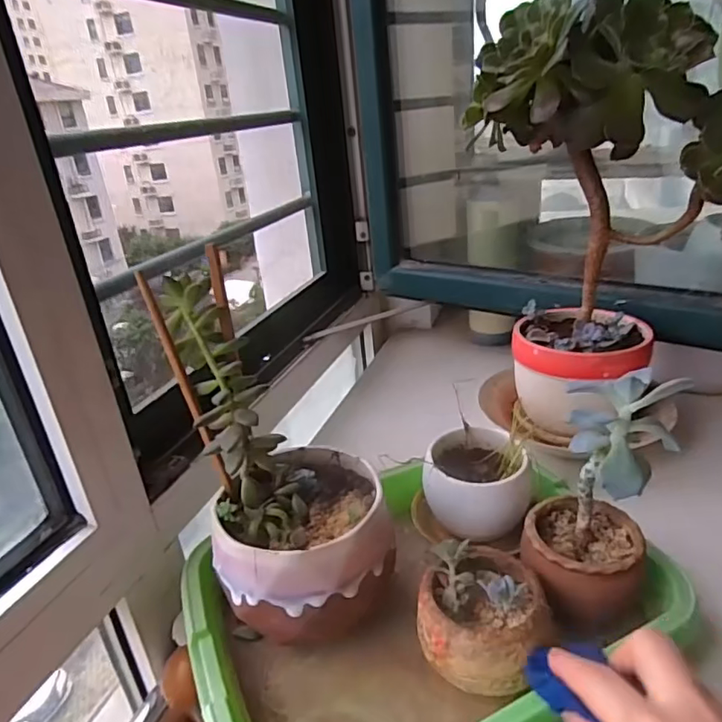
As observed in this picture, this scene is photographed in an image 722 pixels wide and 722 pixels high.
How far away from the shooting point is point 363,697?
36.6 cm

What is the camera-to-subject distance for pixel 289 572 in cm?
34.5

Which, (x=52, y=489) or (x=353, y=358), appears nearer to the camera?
(x=52, y=489)

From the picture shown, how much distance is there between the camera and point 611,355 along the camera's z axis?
537 millimetres

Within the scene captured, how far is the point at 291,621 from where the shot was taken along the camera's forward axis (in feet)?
1.179

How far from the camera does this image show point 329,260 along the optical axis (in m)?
0.879

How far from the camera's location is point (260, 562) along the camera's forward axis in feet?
1.146

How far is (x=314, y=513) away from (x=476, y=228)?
1.849ft

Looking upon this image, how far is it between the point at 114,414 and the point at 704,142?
480 mm

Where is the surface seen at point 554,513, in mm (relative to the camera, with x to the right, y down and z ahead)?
(148, 117, 422)

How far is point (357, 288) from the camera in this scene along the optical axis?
915 millimetres

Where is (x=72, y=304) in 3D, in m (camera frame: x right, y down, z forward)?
(-0.192, -0.038, 0.366)

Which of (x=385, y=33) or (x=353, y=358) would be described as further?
(x=353, y=358)

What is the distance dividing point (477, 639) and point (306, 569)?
4.39 inches

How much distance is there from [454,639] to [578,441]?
5.72 inches

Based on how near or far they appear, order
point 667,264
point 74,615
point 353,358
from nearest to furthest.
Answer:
point 74,615, point 667,264, point 353,358

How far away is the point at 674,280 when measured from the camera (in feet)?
2.278

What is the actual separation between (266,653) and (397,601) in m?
0.104

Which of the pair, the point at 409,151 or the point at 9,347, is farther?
the point at 409,151

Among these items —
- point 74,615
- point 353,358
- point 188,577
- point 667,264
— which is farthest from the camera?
point 353,358

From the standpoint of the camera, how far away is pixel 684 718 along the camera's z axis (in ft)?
0.800

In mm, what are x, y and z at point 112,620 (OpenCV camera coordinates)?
(-201, 209, 444)

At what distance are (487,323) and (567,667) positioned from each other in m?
0.602
